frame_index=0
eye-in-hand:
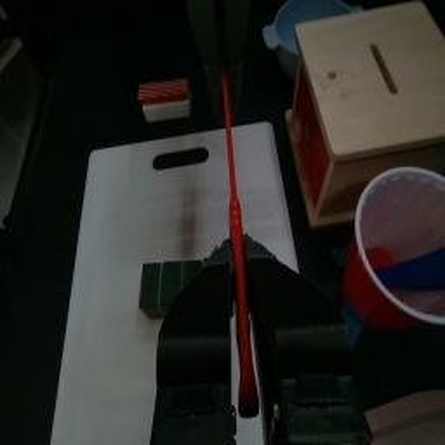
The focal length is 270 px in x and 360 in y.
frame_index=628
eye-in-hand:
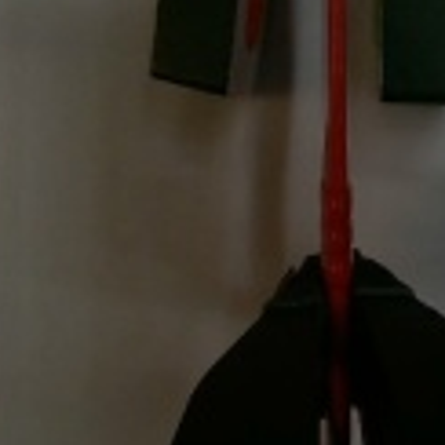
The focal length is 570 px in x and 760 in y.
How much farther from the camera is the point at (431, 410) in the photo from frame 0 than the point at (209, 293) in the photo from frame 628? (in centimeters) 6.6 cm
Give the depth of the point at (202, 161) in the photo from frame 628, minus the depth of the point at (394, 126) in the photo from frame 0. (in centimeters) -7.1 cm
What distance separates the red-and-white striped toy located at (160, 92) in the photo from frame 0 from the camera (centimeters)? ~41.2 cm
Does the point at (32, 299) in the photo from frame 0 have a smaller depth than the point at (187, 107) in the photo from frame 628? No
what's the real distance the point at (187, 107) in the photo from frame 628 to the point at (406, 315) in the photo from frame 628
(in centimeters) ~10.6 cm
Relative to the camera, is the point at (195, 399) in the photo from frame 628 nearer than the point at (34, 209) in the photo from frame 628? Yes
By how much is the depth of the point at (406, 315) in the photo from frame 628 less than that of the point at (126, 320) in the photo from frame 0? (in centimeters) 21.4 cm
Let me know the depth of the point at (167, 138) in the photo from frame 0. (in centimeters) ~41.9 cm
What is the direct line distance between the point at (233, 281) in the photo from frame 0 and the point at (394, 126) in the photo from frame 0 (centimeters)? ~23.4 cm
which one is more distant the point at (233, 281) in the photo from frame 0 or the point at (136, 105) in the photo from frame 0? The point at (136, 105) in the photo from frame 0
